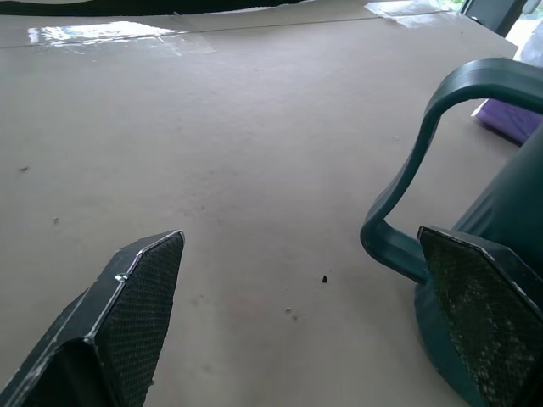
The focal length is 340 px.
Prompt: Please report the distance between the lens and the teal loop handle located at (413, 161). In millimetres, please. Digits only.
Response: 87

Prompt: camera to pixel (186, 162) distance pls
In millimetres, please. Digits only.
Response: 164

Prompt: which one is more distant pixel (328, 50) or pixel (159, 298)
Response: pixel (328, 50)

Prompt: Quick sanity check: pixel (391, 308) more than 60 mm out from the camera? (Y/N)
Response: Y

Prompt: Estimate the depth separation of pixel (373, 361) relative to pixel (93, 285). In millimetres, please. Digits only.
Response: 43

